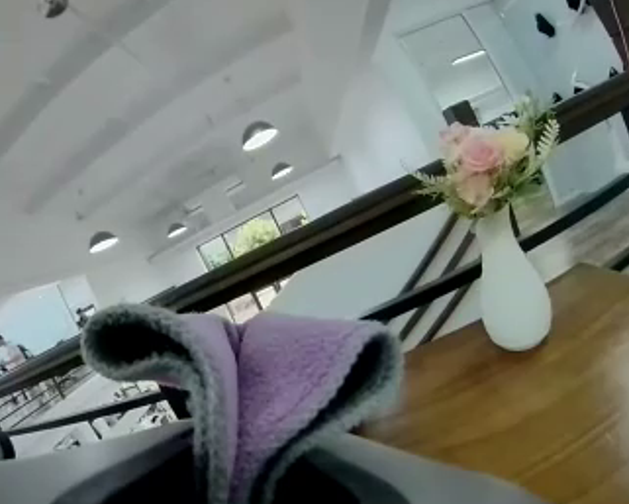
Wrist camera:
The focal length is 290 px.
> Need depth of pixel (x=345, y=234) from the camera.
66 cm
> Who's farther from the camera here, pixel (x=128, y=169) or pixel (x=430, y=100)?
Pixel (x=128, y=169)
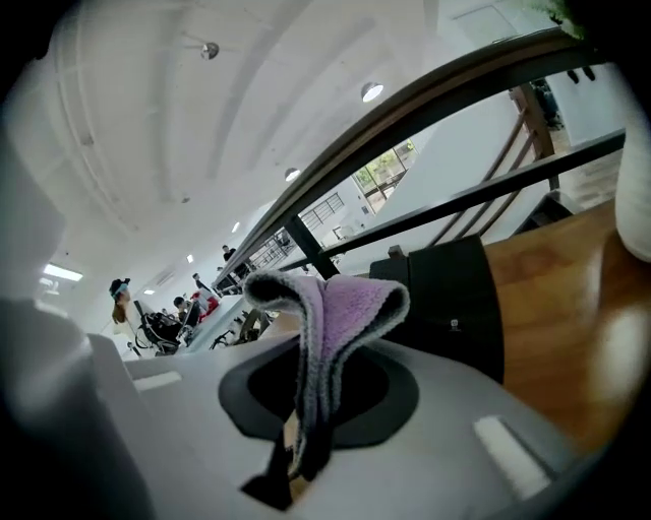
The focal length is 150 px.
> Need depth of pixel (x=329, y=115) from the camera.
376 cm
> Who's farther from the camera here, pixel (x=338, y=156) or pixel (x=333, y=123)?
Pixel (x=333, y=123)
